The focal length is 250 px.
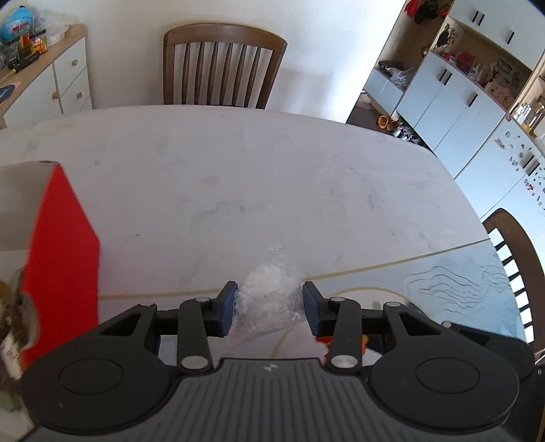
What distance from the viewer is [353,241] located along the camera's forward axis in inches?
11.52

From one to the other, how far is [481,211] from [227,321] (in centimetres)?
217.6

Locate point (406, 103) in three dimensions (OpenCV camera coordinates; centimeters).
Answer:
(134.7, -122.7, 205.5)

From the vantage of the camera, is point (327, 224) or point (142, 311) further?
point (327, 224)

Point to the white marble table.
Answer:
[238,177]

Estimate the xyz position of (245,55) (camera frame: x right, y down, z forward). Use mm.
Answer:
(-96, -654, 811)

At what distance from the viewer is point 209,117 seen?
0.36 metres

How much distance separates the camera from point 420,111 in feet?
6.29

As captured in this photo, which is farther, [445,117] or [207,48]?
[445,117]

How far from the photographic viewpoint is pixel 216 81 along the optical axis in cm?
87.8

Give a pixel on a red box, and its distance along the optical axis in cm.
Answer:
(59, 258), 11.9 cm

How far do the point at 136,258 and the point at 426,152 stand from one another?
624mm

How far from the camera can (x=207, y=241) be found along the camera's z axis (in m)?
0.24

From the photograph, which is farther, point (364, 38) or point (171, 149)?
point (364, 38)

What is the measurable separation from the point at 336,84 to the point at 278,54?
41.7 cm

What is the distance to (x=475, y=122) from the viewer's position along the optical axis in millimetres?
1397

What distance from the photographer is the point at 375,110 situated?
2.45 meters

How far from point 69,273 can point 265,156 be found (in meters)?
0.28

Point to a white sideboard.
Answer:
(44, 78)

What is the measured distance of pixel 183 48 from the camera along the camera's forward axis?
70.5 cm
